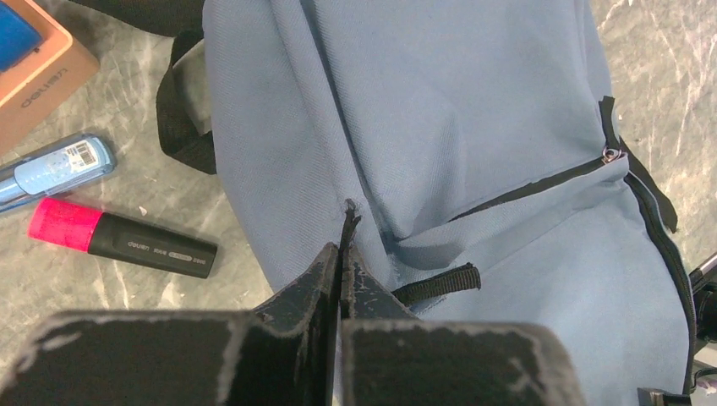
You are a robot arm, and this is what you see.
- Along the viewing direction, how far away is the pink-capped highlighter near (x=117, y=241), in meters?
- 0.228 m
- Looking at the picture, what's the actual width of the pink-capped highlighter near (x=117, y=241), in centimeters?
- 2.7 cm
